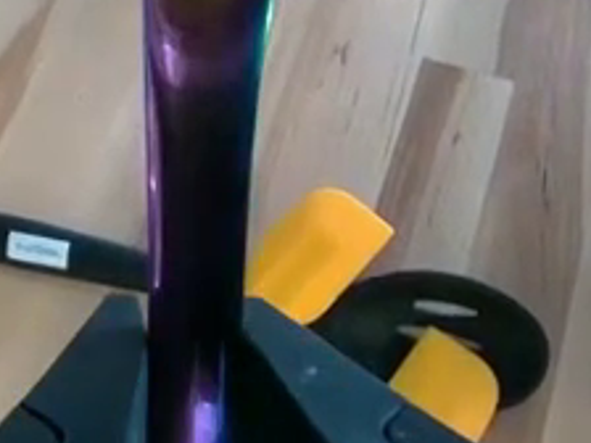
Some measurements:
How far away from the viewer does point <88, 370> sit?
around 8.0 centimeters
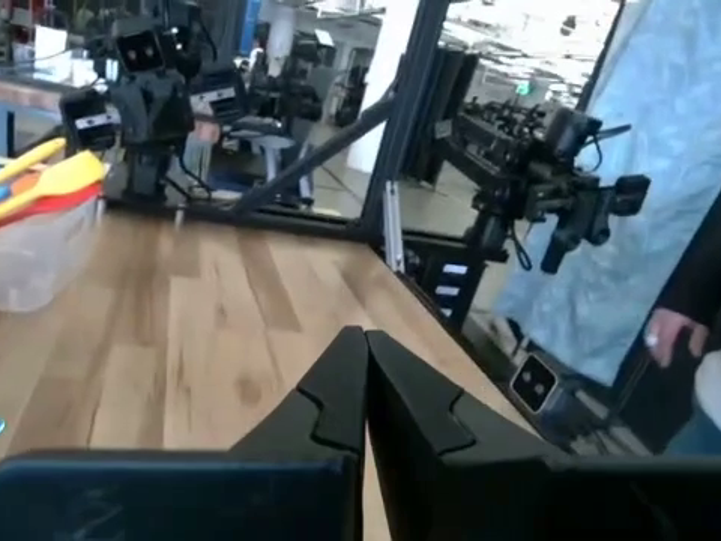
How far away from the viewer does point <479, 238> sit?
around 91.8 centimeters
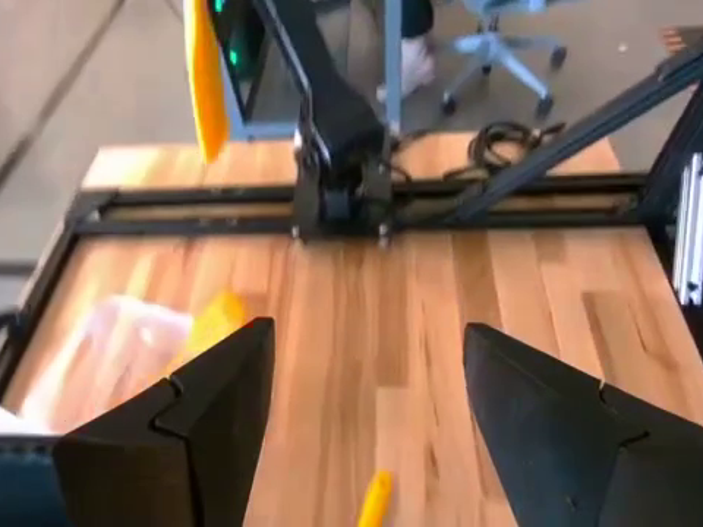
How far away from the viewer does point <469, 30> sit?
around 250.1 centimeters
